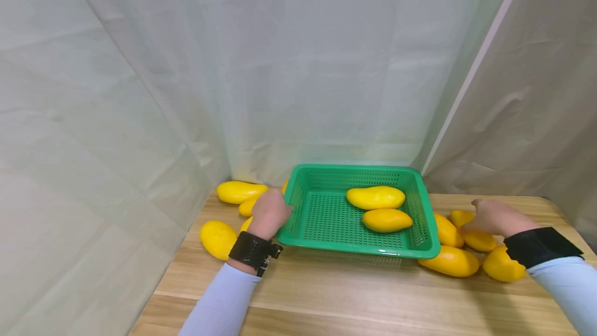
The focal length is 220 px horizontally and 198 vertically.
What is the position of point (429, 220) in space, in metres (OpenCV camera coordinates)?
(0.269, 0.126, 0.484)

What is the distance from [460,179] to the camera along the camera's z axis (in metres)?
0.61

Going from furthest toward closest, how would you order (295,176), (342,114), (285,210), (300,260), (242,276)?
1. (295,176)
2. (300,260)
3. (342,114)
4. (285,210)
5. (242,276)

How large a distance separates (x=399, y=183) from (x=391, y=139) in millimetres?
154

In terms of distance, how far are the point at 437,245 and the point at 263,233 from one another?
0.34 meters

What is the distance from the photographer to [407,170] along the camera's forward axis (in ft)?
1.93

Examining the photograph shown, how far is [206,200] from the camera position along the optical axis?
71.2 centimetres

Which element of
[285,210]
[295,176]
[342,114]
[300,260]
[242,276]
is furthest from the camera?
[295,176]

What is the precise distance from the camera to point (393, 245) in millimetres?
551

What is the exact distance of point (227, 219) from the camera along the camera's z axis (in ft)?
2.12

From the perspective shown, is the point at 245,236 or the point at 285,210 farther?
the point at 285,210

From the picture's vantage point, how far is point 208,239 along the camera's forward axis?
0.54m

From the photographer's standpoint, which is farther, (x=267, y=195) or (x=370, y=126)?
(x=370, y=126)

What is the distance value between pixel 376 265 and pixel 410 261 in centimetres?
8.0

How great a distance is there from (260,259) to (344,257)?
23.9 cm

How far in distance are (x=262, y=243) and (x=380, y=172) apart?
0.38 m

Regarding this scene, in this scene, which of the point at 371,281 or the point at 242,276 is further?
the point at 371,281

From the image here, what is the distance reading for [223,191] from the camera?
0.67 meters

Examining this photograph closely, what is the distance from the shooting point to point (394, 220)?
542mm

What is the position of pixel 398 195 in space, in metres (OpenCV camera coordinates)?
(0.247, 0.081, 0.597)

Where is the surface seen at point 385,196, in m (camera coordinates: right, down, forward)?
(0.209, 0.084, 0.590)

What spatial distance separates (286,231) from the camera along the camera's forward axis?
1.700 ft

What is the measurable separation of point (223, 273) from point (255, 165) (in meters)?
0.34
